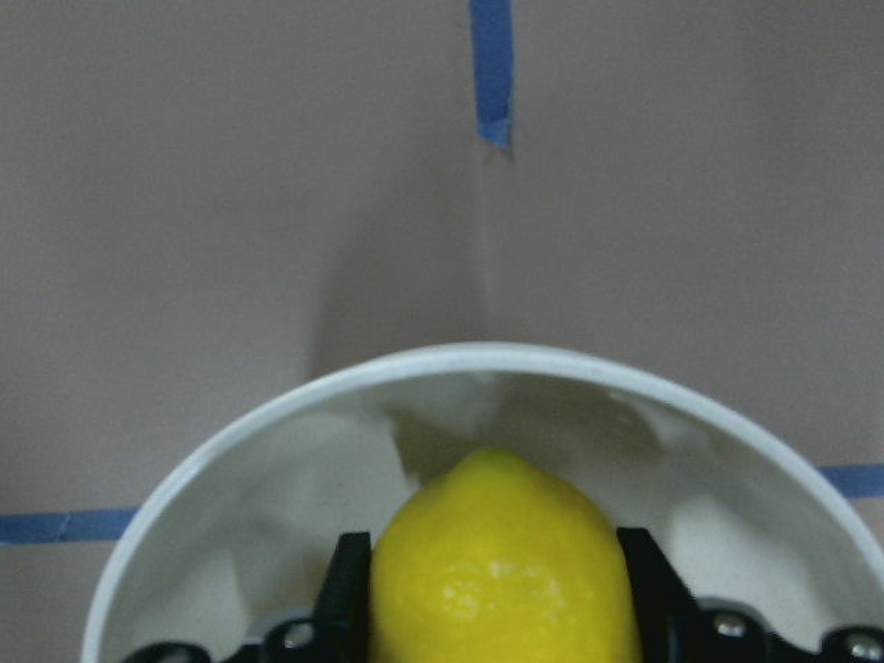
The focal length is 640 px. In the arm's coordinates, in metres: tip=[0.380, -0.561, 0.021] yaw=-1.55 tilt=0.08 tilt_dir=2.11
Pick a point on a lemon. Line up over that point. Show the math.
Lemon: at (499, 567)
Spot straight below the gripper: (492, 562)
Error right in the image ~ 0.002 m
Error up in the image ~ 0.016 m
Image right, in the arm's axes = (cos(yaw), sin(yaw)) = (cos(-1.55), sin(-1.55)) = (0.021, -1.000)
Image up, in the arm's axes = (-sin(yaw), cos(yaw)) = (1.000, 0.021)
Move = error right * image right + error up * image up = 0.002 * (0.021, -1.000) + 0.016 * (1.000, 0.021) = (0.016, -0.002) m
New position = tip + move = (0.380, -0.561) + (0.016, -0.002) = (0.396, -0.563) m
Length of the move = sqrt(0.016**2 + (-0.002)**2) = 0.016 m
Lined up before moving (within 0.02 m)? 0.016 < 0.02, so yes
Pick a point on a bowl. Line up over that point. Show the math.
Bowl: at (228, 546)
Spot straight below the gripper: (492, 562)
Error right in the image ~ -0.059 m
Error up in the image ~ 0.012 m
Image right, in the arm's axes = (cos(yaw), sin(yaw)) = (cos(-1.55), sin(-1.55)) = (0.021, -1.000)
Image up, in the arm's axes = (-sin(yaw), cos(yaw)) = (1.000, 0.021)
Move = error right * image right + error up * image up = -0.059 * (0.021, -1.000) + 0.012 * (1.000, 0.021) = (0.011, 0.059) m
New position = tip + move = (0.380, -0.561) + (0.011, 0.059) = (0.391, -0.502) m
Length of the move = sqrt(0.011**2 + 0.059**2) = 0.060 m
Lined up before moving (within 0.02 m)? 0.060 >= 0.02, so no
